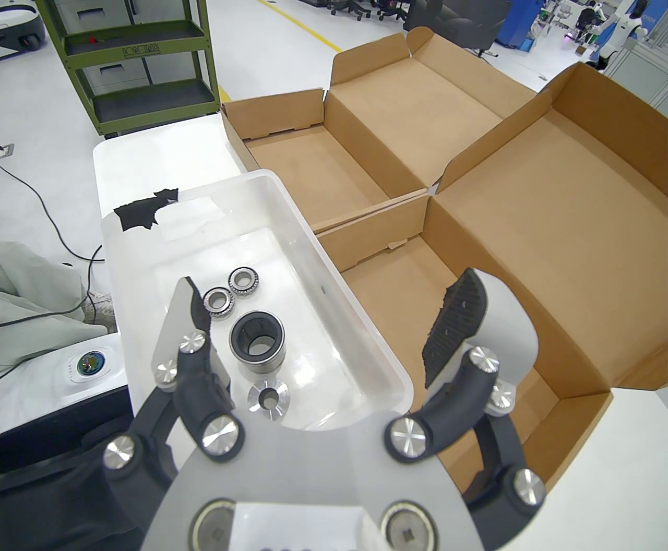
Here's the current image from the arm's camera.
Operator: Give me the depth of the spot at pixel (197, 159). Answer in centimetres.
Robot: 44.7
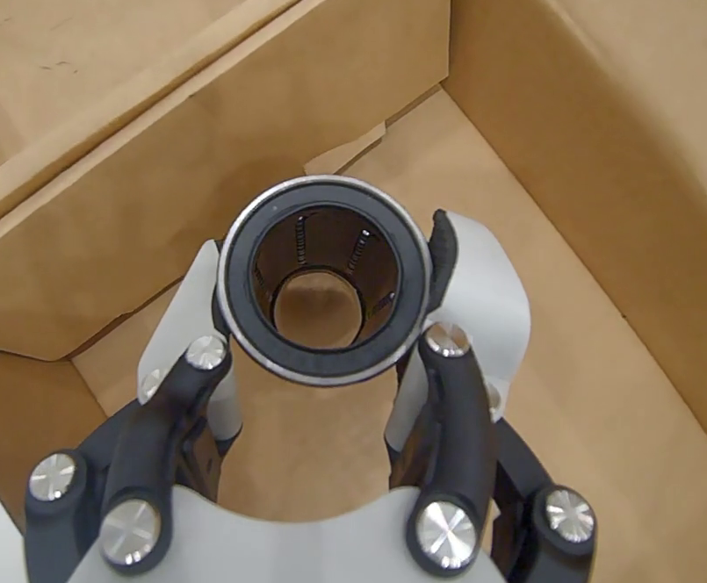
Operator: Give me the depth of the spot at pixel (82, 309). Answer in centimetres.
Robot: 15.0
